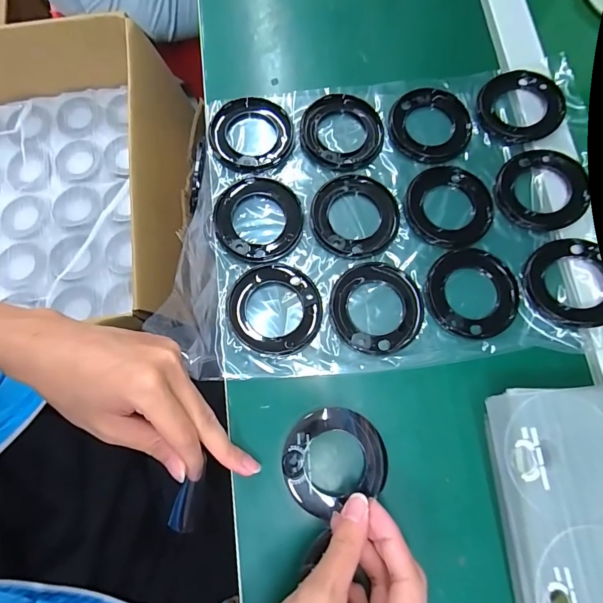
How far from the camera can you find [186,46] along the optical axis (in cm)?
77.1

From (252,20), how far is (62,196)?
16.53 inches

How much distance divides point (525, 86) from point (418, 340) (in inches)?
10.79

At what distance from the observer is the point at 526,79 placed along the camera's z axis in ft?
1.222

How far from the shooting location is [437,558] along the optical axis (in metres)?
0.275

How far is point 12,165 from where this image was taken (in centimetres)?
64.2

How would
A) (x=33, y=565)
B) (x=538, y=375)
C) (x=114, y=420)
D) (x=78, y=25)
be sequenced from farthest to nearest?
(x=78, y=25) > (x=33, y=565) > (x=538, y=375) > (x=114, y=420)

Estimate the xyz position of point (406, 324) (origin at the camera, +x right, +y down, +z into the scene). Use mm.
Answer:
(88, 19, 317)

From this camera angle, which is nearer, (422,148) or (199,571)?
(422,148)

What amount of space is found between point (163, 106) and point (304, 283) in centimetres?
45.0

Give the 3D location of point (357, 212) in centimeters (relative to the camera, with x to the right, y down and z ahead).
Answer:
(5.0, -7.9, 34.0)

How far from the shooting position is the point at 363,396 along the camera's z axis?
0.998 feet

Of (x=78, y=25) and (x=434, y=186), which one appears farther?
(x=78, y=25)

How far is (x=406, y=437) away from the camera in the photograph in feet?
0.981

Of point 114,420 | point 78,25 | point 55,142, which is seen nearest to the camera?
point 114,420

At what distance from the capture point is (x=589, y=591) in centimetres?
24.6

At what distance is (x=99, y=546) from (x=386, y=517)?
0.960 feet

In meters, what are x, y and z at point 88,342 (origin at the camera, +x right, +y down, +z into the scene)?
(-0.148, 0.029, 0.266)

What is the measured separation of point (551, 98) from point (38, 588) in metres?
0.645

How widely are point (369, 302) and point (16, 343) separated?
263mm

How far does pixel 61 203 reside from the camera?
2.006 ft

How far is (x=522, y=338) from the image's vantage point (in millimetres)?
312

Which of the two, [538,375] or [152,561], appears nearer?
[538,375]
